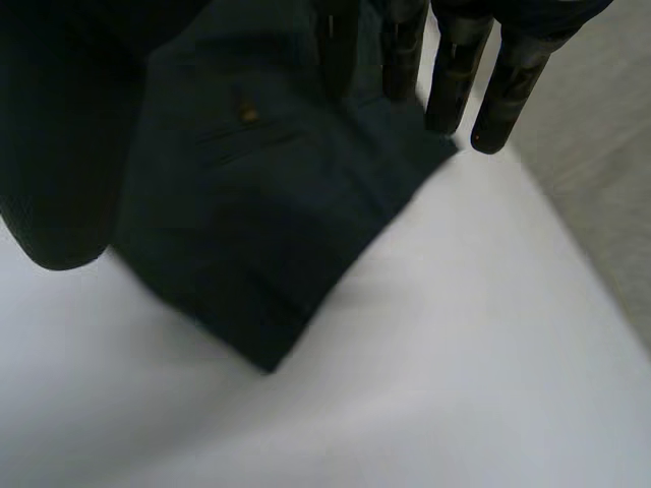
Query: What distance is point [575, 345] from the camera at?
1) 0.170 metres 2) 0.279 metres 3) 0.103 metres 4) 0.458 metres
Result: 4
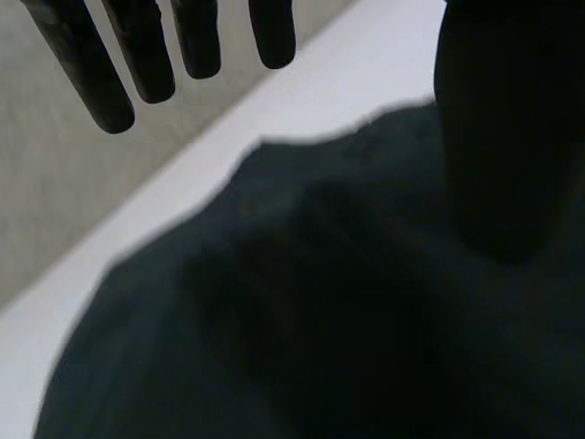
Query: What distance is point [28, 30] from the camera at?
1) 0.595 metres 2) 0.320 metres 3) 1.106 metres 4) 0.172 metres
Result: 1
